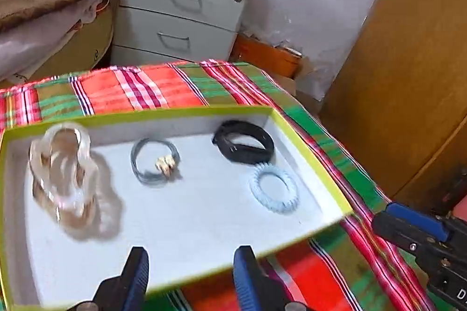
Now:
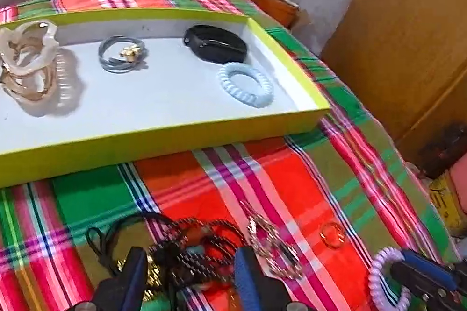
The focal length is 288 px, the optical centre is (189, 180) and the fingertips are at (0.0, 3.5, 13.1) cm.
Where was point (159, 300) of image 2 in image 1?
out of view
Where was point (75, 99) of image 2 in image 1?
[116, 221]
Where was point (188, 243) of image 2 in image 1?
out of view
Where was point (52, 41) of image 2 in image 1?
[90, 163]
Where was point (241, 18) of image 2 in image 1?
[265, 108]
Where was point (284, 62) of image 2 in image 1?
[306, 157]
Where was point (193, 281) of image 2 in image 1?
out of view
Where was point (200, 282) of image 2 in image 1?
out of view
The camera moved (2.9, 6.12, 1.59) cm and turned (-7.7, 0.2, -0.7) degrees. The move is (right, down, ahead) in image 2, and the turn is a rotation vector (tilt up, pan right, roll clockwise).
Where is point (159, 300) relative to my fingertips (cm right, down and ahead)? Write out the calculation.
Match in image 1: out of view, so can't triangulate
Estimated depth ≈ 14.2 cm
Right of the camera ≈ -1.6 cm
Down from the camera ≈ 6.3 cm
Offset = (right, down, depth) - fingertips = (-1.6, 6.3, 14.2) - (0.0, 3.5, 13.1) = (-1.6, 2.8, 1.1) cm
If I closed now, would that point be between the fingertips? no
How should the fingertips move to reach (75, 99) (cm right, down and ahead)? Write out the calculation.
Match in image 1: (116, 221)
Lens distortion: too large to triangulate
Estimated depth ≈ 19.4 cm
Right of the camera ≈ -8.4 cm
Down from the camera ≈ -5.9 cm
Offset = (right, down, depth) - fingertips = (-8.4, -5.9, 19.4) - (0.0, 3.5, 13.1) = (-8.4, -9.4, 6.3) cm
If I closed now, would that point be between the fingertips? no
